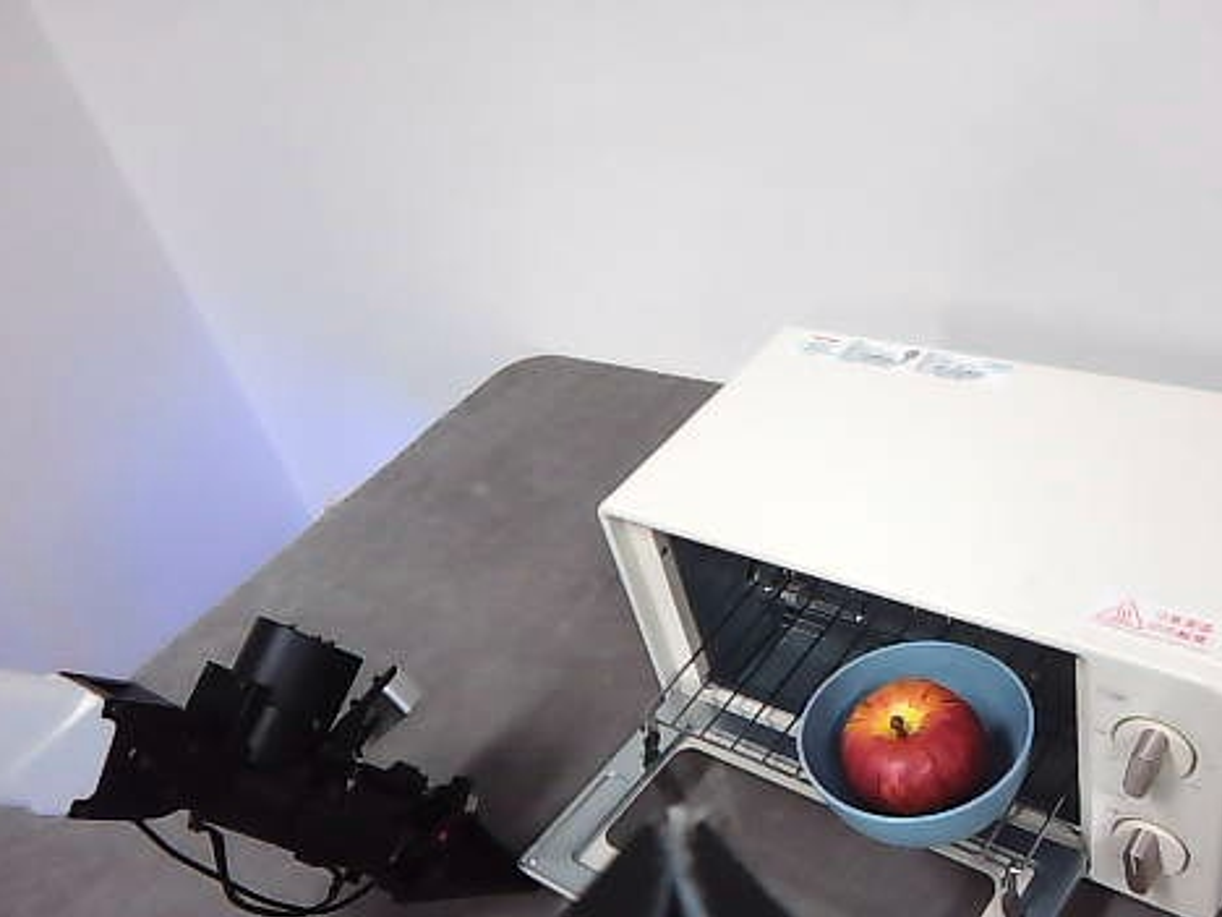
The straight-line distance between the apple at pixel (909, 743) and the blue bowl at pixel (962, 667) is 6.9 centimetres.
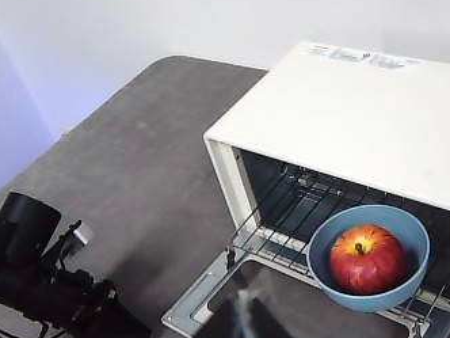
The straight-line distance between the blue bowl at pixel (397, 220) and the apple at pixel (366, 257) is 6.5 centimetres.
